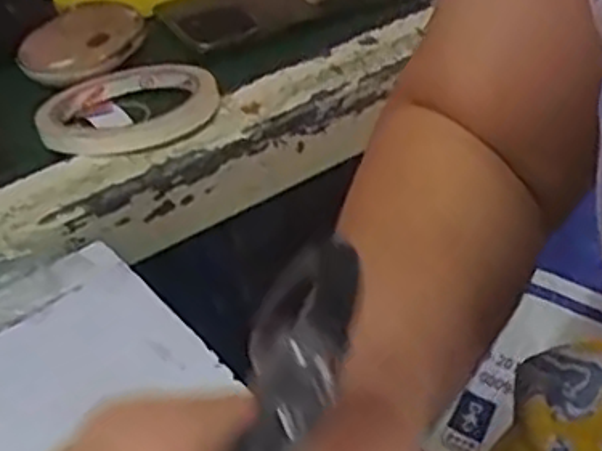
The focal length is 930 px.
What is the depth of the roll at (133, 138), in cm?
51.2
